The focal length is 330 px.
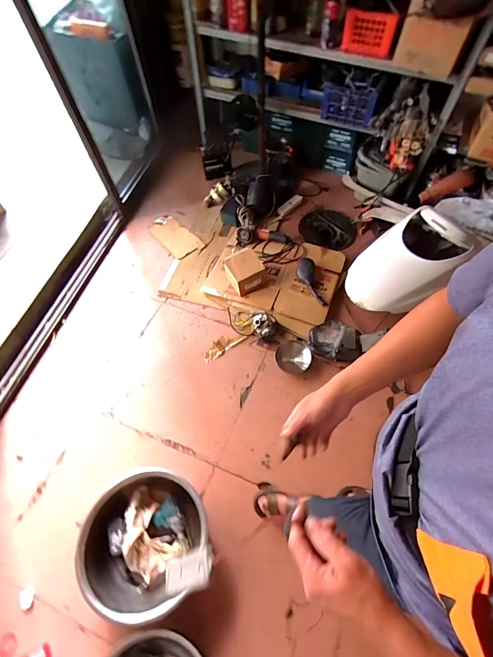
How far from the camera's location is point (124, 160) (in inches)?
76.07

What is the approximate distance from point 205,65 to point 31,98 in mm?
891

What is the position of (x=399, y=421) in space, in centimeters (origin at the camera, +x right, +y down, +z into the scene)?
(19.4, 11.7, 40.3)

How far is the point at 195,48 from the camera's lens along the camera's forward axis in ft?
5.540

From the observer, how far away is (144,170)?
196.1 cm

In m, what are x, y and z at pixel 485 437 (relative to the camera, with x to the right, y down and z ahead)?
(0.181, 0.082, 0.237)

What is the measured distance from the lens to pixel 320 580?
35.3 cm

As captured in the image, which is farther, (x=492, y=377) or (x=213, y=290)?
(x=213, y=290)

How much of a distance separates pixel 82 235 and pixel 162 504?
4.742ft

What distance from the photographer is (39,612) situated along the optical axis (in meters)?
1.107

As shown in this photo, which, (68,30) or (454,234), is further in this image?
(68,30)

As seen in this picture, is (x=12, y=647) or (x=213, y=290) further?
(x=213, y=290)

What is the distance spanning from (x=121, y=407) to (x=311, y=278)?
1033 mm

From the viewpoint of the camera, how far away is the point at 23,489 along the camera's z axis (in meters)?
1.266

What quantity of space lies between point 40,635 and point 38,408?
74.4 centimetres

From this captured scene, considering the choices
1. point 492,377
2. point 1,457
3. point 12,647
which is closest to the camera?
point 492,377

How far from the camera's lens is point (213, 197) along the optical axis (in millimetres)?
1864

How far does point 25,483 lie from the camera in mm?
1275

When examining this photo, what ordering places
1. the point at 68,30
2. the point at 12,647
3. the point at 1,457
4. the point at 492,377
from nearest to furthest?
the point at 492,377 < the point at 12,647 < the point at 1,457 < the point at 68,30

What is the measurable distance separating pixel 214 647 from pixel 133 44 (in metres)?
2.433

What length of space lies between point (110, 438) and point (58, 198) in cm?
125.1

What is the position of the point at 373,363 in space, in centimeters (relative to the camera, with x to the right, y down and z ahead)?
(20.5, 5.6, 51.4)

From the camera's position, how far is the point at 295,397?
54.94 inches
